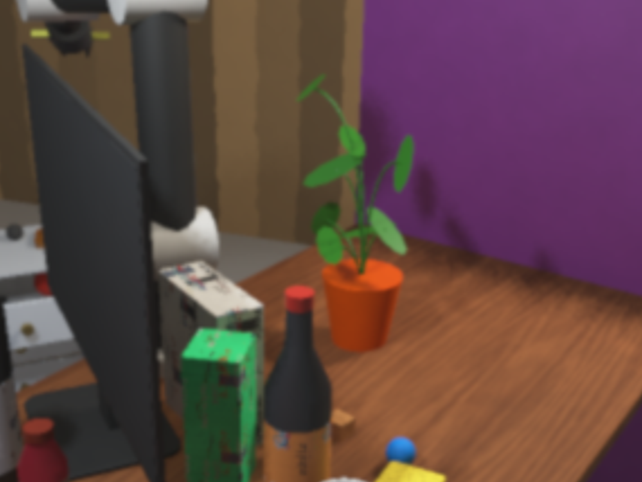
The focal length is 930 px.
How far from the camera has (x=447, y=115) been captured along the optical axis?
1.868m

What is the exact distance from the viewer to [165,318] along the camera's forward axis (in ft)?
4.182

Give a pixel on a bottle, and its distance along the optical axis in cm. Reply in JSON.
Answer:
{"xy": [296, 426], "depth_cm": 99.2}

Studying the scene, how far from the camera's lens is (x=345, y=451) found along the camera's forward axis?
48.32 inches

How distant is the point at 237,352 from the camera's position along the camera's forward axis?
3.545 feet

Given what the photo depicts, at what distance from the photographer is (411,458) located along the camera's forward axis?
117.6cm

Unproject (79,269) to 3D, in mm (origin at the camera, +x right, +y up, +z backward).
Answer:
(-306, -37, -1206)

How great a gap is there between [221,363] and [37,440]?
0.698 feet

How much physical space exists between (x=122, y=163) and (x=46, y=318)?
114.1cm

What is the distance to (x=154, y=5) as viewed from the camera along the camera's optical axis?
4.057 ft

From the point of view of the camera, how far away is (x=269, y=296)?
1.688m

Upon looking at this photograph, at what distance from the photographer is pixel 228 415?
1.086 m

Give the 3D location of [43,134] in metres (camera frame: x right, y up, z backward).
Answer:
(-0.375, 0.143, -1.301)

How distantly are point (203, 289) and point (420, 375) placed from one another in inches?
15.80

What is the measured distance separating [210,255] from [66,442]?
13.00 inches
